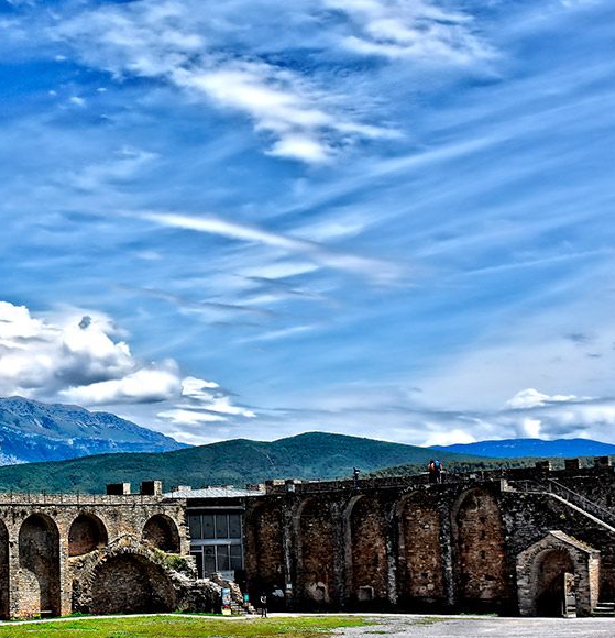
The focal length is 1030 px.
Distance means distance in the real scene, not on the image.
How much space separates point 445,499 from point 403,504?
3025mm

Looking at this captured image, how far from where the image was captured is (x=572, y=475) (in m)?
49.1

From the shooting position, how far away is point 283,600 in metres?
56.0

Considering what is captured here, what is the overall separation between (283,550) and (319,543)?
224 cm

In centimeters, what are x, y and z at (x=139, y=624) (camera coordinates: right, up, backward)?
(-755, -1372, -4568)

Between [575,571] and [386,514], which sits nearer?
[575,571]

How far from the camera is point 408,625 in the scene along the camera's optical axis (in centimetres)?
4316

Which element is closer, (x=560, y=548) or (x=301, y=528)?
(x=560, y=548)

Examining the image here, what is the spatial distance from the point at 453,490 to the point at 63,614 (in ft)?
69.4

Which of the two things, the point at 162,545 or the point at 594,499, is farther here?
the point at 162,545

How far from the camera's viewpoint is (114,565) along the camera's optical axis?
179ft

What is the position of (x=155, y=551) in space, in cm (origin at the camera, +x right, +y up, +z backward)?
(-812, -1247, -5464)

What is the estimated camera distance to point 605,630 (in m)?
36.1

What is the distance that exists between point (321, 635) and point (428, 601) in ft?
45.4

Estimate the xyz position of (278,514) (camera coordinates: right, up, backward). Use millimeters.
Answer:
(-1606, -10992, -57599)

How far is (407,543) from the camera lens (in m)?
53.0

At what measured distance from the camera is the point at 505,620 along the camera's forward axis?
43910 mm

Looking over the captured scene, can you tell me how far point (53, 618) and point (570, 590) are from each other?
2578cm

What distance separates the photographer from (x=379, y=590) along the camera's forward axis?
176 feet

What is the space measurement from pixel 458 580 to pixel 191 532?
16.0m

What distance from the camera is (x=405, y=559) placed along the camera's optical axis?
52898mm
